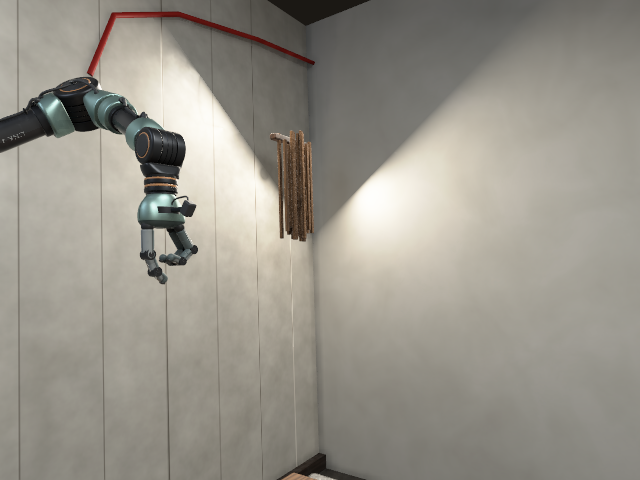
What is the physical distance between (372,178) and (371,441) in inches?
57.80

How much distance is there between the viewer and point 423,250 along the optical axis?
94.19 inches

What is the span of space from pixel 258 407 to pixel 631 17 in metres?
2.44

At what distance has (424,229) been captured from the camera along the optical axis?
2.39 metres

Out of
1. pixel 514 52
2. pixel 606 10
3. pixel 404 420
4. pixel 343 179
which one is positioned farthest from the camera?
pixel 343 179

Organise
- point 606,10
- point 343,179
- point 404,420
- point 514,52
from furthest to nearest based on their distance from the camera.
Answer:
point 343,179
point 404,420
point 514,52
point 606,10

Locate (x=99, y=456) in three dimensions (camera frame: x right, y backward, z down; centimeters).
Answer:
(-79.8, -165.7, 78.4)

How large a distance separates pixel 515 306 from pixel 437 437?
79.0 centimetres

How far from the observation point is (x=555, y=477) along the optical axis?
2023 millimetres

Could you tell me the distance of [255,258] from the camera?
93.74 inches

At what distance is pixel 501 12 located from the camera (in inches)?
86.13

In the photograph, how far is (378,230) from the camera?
254.5cm

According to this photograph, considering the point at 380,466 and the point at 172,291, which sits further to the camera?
the point at 380,466

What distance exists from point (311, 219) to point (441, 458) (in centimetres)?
137.7

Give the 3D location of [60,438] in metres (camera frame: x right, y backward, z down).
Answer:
(-0.879, -1.551, 0.673)

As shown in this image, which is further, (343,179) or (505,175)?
(343,179)

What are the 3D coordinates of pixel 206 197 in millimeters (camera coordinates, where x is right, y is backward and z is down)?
(-528, -2131, -198)

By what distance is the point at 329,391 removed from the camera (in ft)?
8.90

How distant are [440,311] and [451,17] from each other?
58.96 inches

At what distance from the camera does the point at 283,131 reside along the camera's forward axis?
103.37 inches

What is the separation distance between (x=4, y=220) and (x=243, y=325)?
114.9 cm

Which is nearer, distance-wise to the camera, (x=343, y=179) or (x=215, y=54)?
(x=215, y=54)

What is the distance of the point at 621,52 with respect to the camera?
6.263 feet
